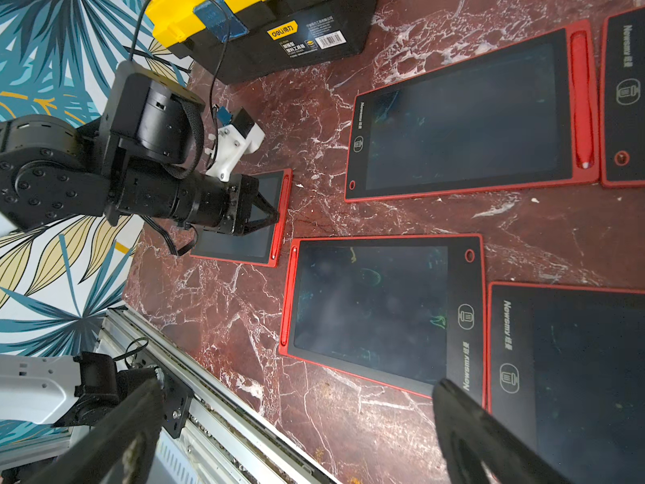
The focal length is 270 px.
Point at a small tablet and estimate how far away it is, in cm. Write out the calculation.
Position in the image: (384, 299)
Opposite edges: (282, 316), (484, 318)
Size in the image = √((484 − 282)² + (318 − 316)²) = 202 px
Actual size ≈ 22.3 cm
Distance from the camera = focal length × actual size / size in the image = 270 × 22.3 / 202 = 29.8 cm
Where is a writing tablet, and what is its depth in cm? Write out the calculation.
Position in the image: (486, 123)
Opposite edges: (464, 61), (474, 191)
Size in the image = √((474 − 464)² + (191 − 61)²) = 130 px
Actual size ≈ 14.1 cm
Distance from the camera = focal length × actual size / size in the image = 270 × 14.1 / 130 = 29.3 cm
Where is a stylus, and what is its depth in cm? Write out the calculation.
Position in the image: (580, 76)
Opposite edges: (578, 32), (585, 168)
Size in the image = √((585 − 578)² + (168 − 32)²) = 136 px
Actual size ≈ 12.1 cm
Distance from the camera = focal length × actual size / size in the image = 270 × 12.1 / 136 = 24.0 cm
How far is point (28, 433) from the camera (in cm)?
61.9
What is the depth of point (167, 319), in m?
0.53
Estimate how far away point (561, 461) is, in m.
0.19
